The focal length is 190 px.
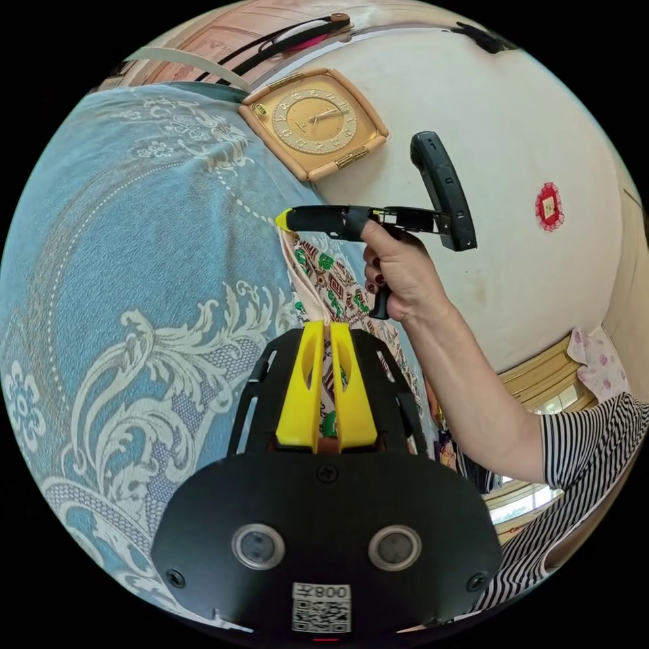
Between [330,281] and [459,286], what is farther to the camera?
[459,286]

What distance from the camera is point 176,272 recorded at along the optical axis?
103mm

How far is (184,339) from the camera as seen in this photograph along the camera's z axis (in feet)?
0.319

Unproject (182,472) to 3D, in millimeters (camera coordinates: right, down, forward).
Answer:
(-75, 74, 64)

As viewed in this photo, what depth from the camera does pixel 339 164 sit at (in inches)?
15.96

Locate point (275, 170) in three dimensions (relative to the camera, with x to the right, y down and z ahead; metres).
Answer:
(-0.111, -0.347, 0.317)

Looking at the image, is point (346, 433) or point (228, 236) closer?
point (346, 433)

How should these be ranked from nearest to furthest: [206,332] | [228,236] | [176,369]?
1. [176,369]
2. [206,332]
3. [228,236]

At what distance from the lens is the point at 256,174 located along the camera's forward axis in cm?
24.5

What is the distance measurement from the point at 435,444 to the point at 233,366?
0.860 m

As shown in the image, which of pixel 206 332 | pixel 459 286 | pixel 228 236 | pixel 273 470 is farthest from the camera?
pixel 459 286

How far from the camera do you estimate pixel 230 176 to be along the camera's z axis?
18.5 centimetres

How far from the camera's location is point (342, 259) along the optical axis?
0.441 metres

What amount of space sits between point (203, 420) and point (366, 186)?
2.423 feet

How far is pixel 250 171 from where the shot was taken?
0.764 feet

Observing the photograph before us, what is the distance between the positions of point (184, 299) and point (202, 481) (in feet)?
0.356

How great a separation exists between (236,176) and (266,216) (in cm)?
7.9

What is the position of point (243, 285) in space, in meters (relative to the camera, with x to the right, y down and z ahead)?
(-0.073, -0.040, 0.155)

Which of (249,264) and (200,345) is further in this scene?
(249,264)

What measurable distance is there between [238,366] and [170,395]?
0.052 meters

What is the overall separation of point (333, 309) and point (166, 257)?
0.740ft

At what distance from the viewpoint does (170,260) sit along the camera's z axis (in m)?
0.100

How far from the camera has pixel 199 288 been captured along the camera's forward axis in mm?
117
